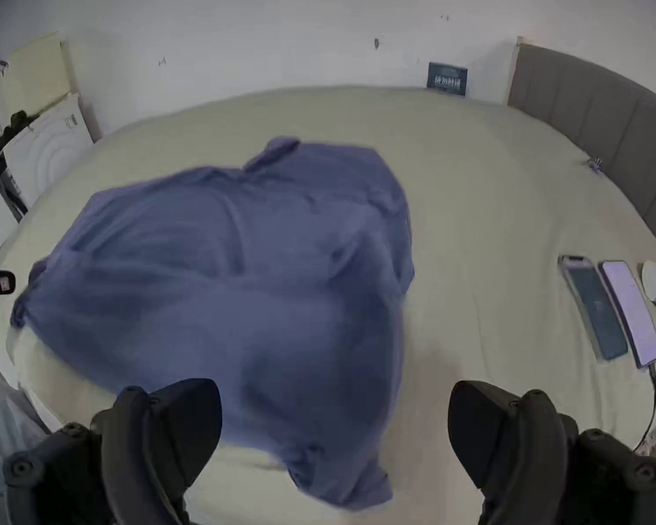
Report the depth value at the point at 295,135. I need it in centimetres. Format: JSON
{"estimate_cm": 50.4}
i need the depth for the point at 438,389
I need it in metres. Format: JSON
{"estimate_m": 0.173}
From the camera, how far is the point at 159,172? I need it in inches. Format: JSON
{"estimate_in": 17.3}
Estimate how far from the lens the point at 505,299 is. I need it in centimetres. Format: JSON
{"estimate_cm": 21.9}
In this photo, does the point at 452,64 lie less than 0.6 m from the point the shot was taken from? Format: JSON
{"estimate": false}
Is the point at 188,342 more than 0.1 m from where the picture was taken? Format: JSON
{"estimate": true}
